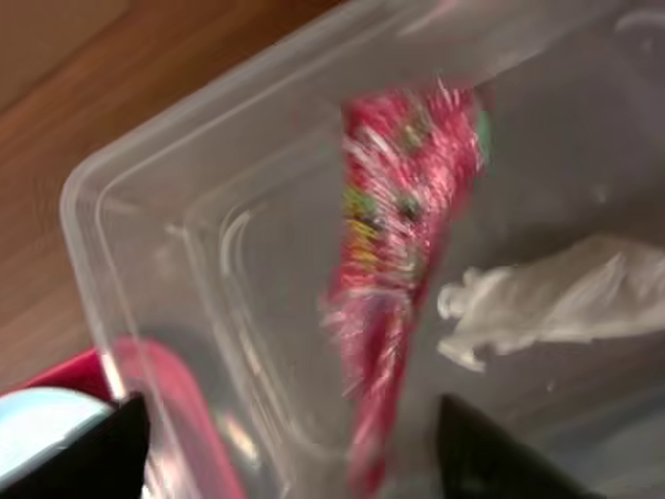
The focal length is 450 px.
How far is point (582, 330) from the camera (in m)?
0.20
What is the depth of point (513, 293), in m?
0.21
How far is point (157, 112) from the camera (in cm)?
29.0
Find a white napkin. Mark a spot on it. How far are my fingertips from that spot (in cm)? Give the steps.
Where the fingertips would meet: pixel (291, 413), depth ~ 9.5 cm
White napkin: pixel (574, 297), depth ~ 19.9 cm
Ahead = object depth - fingertip depth = 19.9 - 9.5 = 10.4 cm
Right of the fingertips ~ 12.6 cm
Down from the fingertips ~ -1.3 cm
Straight-line distance = sqrt(ahead**2 + right**2 + down**2) = sqrt(10.4**2 + 12.6**2 + (-1.3)**2) = 16.4 cm
